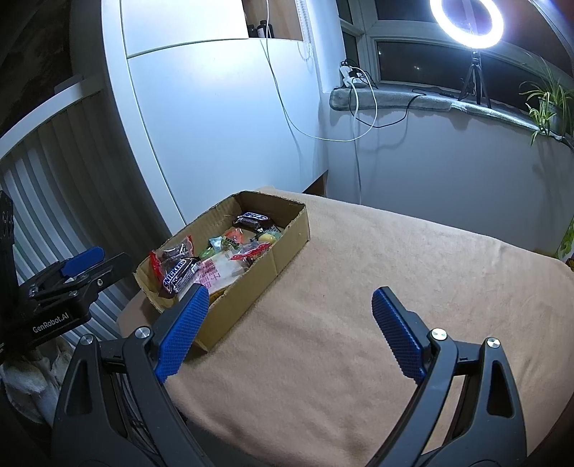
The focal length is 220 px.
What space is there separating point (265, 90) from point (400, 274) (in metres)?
0.521

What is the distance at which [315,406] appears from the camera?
16.8cm

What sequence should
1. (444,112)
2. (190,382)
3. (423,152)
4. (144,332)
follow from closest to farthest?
(144,332)
(190,382)
(444,112)
(423,152)

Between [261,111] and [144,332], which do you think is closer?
[144,332]

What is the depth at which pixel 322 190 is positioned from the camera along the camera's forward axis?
0.944m

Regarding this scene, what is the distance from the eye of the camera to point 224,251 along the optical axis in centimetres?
31.8

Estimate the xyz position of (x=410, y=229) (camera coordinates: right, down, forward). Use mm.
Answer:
(213, 2, 346)

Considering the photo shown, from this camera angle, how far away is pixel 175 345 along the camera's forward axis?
0.071 m

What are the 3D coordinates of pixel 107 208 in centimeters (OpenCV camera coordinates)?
(-39.2, -4.2, 35.6)

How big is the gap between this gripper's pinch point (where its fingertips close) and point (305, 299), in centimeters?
16.2

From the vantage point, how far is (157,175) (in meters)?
0.334

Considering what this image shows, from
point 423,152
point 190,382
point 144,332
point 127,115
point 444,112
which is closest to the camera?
point 144,332

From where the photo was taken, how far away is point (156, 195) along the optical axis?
1.124 ft

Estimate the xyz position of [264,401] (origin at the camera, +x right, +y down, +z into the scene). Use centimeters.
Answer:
(-2.5, 18.3, 17.8)

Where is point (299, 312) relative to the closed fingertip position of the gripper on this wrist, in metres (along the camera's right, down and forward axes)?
(0.012, 0.071, 0.136)

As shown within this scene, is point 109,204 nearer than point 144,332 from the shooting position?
No

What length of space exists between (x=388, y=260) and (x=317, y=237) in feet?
0.413

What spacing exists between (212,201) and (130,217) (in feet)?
0.667

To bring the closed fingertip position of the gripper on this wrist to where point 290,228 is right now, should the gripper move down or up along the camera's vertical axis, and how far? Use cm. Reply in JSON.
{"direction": "up", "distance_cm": 3.5}

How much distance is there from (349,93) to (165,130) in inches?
23.47

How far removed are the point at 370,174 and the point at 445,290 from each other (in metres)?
0.620

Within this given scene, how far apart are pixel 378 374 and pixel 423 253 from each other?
202mm

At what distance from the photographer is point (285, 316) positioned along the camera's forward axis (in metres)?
0.263

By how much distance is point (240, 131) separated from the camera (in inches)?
18.68

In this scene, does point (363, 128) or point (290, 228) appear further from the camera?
point (363, 128)

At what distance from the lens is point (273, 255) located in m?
0.288

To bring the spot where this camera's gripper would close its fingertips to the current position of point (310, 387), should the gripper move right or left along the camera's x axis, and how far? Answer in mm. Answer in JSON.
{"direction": "right", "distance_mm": 22}
